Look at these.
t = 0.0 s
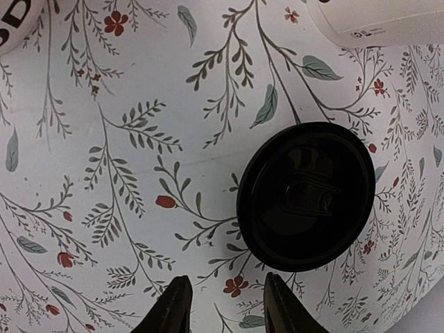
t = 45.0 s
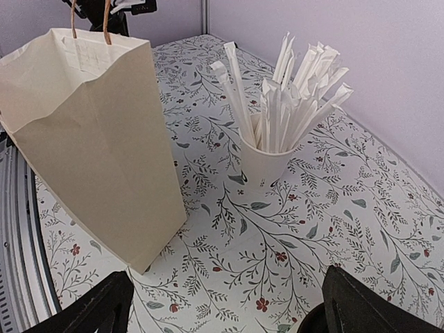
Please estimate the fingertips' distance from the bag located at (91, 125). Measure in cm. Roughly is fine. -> 12cm.
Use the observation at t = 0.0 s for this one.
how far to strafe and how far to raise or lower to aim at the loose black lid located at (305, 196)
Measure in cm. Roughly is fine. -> Right: 5cm, up: 1cm.
